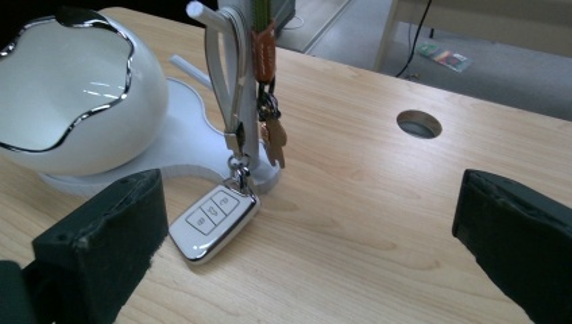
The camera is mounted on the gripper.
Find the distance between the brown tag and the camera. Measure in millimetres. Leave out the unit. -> 167
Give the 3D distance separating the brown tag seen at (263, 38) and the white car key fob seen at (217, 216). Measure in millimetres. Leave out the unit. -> 122
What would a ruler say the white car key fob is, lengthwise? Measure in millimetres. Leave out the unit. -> 59
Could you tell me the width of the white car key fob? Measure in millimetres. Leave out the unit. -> 37
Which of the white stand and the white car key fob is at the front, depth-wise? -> white car key fob
